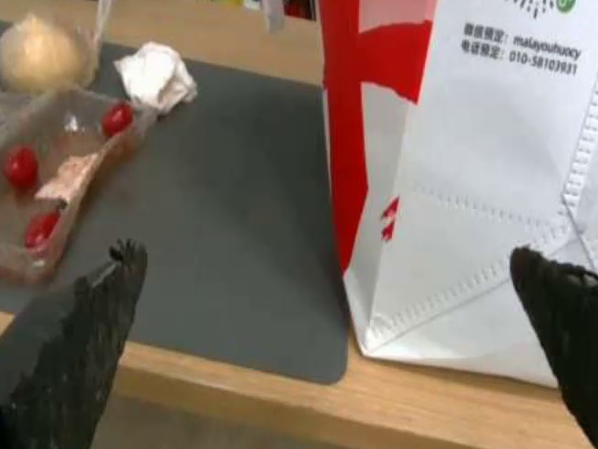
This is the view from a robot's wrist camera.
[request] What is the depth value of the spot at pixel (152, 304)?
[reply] Roughly 311 mm.
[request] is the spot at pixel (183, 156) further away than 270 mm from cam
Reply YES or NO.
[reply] YES
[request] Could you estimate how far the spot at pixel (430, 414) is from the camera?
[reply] Roughly 280 mm.
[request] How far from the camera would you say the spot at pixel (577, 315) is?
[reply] Depth: 100 mm.
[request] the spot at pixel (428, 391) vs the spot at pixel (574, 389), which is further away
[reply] The spot at pixel (428, 391) is the more distant one.
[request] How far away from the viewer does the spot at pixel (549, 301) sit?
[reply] It's 109 mm away.
